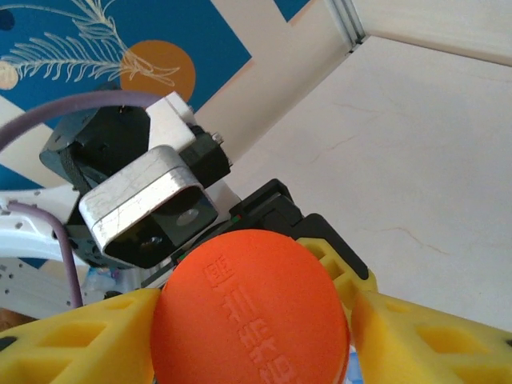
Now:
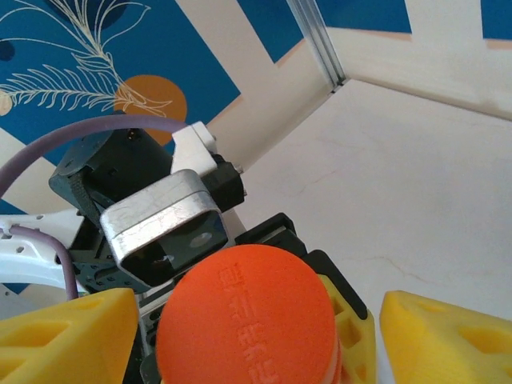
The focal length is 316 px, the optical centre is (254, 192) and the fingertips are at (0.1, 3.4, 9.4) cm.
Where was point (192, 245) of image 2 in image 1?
[178, 223]
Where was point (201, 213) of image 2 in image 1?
[180, 190]
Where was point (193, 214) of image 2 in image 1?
[172, 193]
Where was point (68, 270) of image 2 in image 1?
[65, 245]
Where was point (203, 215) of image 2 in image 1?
[183, 192]
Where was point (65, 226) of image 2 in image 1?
[61, 201]
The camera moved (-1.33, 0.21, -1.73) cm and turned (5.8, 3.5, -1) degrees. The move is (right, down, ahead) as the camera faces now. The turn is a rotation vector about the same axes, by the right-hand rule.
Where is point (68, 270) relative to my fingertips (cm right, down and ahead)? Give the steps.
Same point in image 1: (65, 245)
Lens distortion: small
Corrected for the turn = (65, 245) rotated by (-5.8, -3.5, 1) degrees = (32, 278)
Parallax in x = 32 - 68 = -36 px
Pixels from centre = 32 - 254 = -222 px
Depth = (focal length · move right - pixels from centre · move ahead) / parallax = (316 · (-1.33) - (-222) · (-1.73)) / (-36) = (-420.28 - 384.06) / (-36) = -804.34 / (-36) = 22.3 cm
Right of the camera ≈ -13.3 cm
Down from the camera ≈ 5.6 cm
Offset = (right, down, depth) - fingertips = (-13.3, 5.6, 22.3) - (0.1, 3.4, 9.4) = (-13.4, 2.2, 12.9) cm
Between the fingers? no
